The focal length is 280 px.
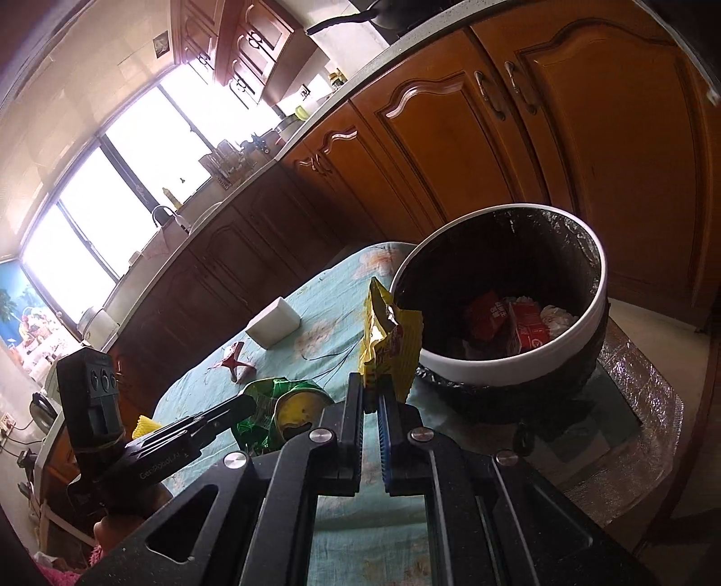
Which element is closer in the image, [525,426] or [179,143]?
[525,426]

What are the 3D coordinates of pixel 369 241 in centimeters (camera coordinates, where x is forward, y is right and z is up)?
(137.2, 1.2, 33.9)

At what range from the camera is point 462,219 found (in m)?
0.279

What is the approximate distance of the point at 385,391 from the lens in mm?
110

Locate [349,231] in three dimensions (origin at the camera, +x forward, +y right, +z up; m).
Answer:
(1.442, -0.090, 0.412)

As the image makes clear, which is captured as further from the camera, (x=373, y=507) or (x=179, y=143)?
(x=179, y=143)

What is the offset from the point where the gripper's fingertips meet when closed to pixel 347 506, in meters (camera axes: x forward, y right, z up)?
(0.034, -0.015, -0.104)

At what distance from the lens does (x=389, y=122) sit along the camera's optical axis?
0.621m

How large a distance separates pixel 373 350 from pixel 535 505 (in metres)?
0.089

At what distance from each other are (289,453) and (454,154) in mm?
692

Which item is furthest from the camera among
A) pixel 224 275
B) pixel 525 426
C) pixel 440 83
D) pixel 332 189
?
pixel 224 275

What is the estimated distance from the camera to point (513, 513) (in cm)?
4.7

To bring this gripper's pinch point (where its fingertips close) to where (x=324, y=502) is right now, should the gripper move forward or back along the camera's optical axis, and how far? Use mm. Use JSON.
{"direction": "forward", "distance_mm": 44}

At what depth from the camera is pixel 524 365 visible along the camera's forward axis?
14.5cm

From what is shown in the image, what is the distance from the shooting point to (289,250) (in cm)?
149.7

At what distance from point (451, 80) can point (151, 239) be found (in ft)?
6.367

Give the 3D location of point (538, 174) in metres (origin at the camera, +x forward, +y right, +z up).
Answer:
(0.444, 0.355, 0.279)

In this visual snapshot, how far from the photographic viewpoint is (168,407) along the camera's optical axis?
547mm

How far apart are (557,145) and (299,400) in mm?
573

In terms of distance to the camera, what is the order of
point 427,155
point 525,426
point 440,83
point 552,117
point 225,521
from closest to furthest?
point 225,521
point 525,426
point 552,117
point 440,83
point 427,155

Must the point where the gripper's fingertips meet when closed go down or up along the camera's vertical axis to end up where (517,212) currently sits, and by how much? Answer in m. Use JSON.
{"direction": "up", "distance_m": 0.138}

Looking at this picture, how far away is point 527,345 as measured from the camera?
213 millimetres

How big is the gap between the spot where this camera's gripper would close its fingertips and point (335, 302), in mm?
254

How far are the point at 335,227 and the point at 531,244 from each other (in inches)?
54.18

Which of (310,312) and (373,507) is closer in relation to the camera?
(373,507)

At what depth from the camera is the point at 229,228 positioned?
1.304 m

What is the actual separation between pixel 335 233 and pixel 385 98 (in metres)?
1.076
